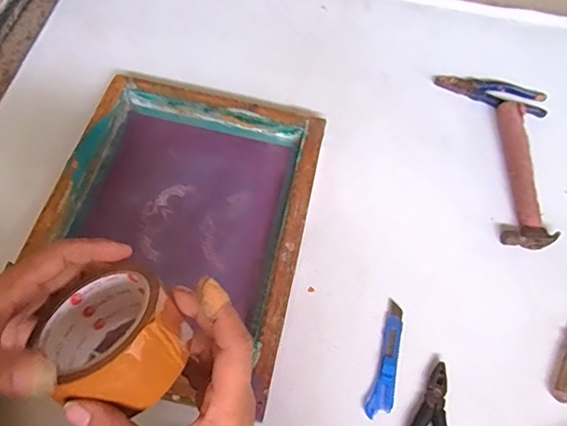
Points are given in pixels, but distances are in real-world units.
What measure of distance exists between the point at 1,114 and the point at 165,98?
0.880 ft

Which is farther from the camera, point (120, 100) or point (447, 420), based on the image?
point (120, 100)

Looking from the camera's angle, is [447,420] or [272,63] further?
[272,63]

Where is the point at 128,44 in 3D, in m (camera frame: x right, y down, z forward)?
(-0.277, -0.299, 0.826)

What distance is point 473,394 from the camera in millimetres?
591

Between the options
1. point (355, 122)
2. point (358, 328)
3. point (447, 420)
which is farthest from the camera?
point (355, 122)

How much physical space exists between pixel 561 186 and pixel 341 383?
0.484 meters

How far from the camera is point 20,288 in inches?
11.98

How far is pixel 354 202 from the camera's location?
72.8 cm

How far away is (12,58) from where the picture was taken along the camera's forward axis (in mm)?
860

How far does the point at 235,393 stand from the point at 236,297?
367mm

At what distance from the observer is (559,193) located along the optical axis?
0.748 meters

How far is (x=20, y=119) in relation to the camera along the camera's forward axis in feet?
2.469

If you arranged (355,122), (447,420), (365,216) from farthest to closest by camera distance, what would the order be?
(355,122) > (365,216) > (447,420)

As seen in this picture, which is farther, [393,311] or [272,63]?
[272,63]

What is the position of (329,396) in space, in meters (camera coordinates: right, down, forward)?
(0.059, 0.235, 0.596)

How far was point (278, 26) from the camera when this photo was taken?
874 millimetres

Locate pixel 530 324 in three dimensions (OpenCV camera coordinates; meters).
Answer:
(0.345, 0.155, 0.649)

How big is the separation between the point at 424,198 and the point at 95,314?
532 mm

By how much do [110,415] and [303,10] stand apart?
81.6 cm

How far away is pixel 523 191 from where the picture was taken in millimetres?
717

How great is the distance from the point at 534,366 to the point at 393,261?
22.7cm

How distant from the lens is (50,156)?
73.3 centimetres
